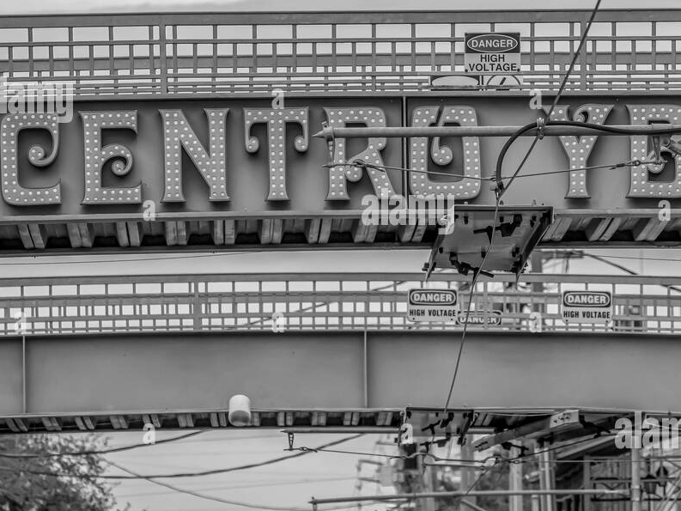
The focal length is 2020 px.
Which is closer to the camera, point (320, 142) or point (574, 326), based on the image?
point (320, 142)

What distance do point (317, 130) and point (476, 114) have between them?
175 centimetres

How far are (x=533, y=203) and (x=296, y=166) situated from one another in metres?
2.64

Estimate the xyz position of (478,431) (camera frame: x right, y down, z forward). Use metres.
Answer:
(2.16, 2.75, 31.44)

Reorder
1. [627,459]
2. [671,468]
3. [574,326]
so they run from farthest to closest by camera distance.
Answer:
[671,468] > [627,459] > [574,326]

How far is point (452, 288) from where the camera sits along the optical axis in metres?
29.3

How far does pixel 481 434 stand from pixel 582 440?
7.02 ft

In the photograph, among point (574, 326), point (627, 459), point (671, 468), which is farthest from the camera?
point (671, 468)

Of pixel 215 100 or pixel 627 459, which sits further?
pixel 627 459

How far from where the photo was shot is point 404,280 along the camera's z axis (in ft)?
97.9

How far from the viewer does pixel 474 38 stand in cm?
2154

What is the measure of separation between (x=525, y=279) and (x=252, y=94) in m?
8.00

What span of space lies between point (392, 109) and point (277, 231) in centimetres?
228

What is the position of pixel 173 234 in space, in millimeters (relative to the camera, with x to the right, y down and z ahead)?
(-1953, -242, 23750)

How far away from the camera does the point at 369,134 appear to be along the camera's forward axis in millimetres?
17343

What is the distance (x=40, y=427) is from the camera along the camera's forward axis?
29.6 meters

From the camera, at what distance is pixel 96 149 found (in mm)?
22130

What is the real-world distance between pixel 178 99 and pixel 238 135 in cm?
77

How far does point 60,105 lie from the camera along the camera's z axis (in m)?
22.0

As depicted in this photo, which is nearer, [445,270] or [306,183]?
[306,183]

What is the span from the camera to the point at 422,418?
93.9ft

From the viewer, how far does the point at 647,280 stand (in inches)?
1176

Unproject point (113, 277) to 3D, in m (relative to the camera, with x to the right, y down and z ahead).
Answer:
(-3.07, 0.30, 27.46)
